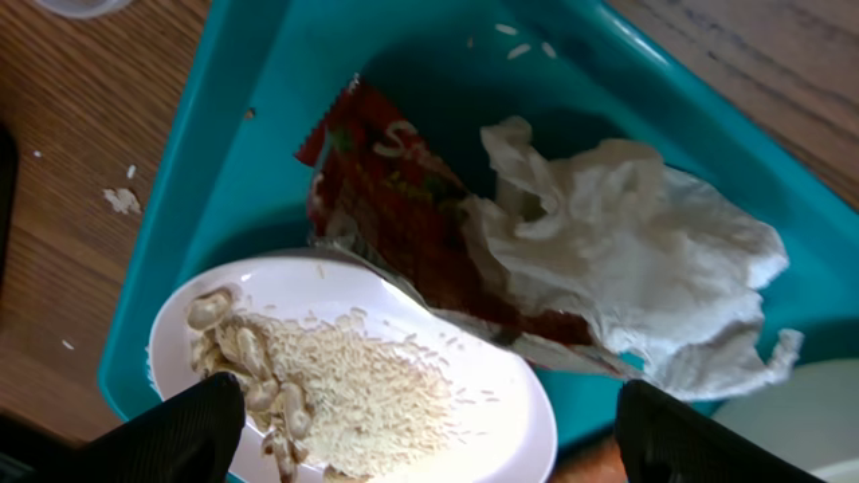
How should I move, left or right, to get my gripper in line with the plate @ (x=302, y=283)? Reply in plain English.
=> With the gripper as reference, the plate @ (x=302, y=283) sits to the left.
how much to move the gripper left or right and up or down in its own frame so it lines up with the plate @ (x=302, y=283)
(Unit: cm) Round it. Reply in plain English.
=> In the gripper's own frame, pointing the fingers straight at the plate @ (x=302, y=283) calls for a shift of 5 cm left and 2 cm down.
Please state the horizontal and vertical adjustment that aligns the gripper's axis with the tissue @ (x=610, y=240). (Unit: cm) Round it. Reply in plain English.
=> To center the tissue @ (x=610, y=240) on the tool axis, the gripper moves 4 cm right and 3 cm up.
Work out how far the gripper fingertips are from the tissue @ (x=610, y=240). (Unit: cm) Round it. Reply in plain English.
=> From the end effector fingertips to the tissue @ (x=610, y=240) it is 6 cm.
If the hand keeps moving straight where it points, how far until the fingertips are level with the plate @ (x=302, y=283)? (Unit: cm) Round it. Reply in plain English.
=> For the fingertips to be even with the plate @ (x=302, y=283), the arm must advance 8 cm.
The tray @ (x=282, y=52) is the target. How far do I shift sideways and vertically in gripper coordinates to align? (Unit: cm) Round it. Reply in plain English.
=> To line the gripper up with the tray @ (x=282, y=52) in its own frame, it should move 5 cm left and 7 cm up.
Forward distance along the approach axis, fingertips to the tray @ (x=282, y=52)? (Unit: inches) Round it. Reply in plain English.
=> The approach-axis offset between the TCP and the tray @ (x=282, y=52) is 3 in.
